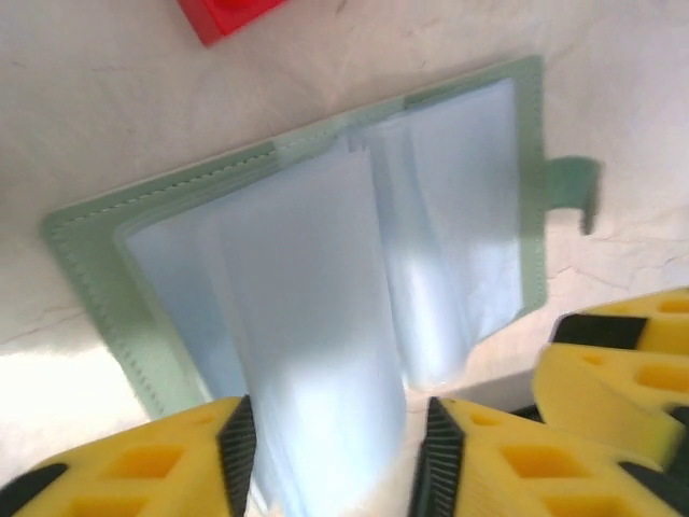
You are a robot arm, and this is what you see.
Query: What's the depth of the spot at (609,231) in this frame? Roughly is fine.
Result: 0.21 m.
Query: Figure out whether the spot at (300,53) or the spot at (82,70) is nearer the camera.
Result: The spot at (82,70).
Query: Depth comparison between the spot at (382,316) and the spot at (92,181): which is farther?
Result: The spot at (382,316).
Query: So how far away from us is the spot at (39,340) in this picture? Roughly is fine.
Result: 0.10 m.
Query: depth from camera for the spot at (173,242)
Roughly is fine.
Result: 0.11 m.
